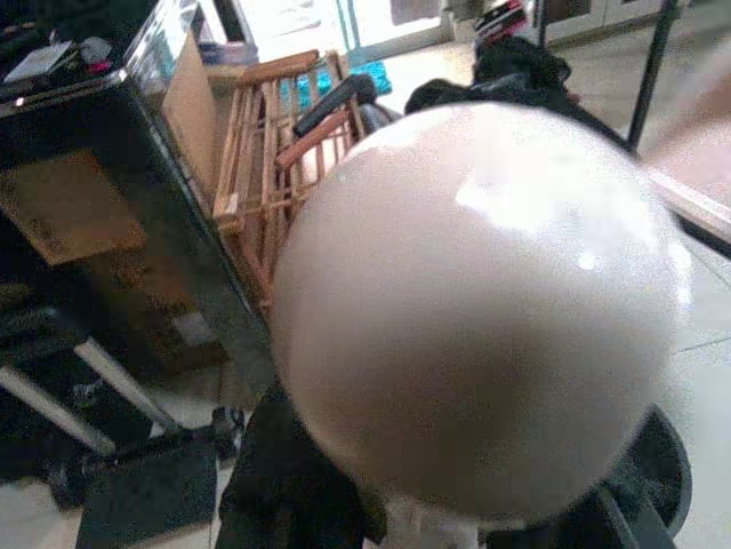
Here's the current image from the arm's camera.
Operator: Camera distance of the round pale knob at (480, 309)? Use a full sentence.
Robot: Measured from the camera, the round pale knob at (480, 309) is 6.8 cm away.
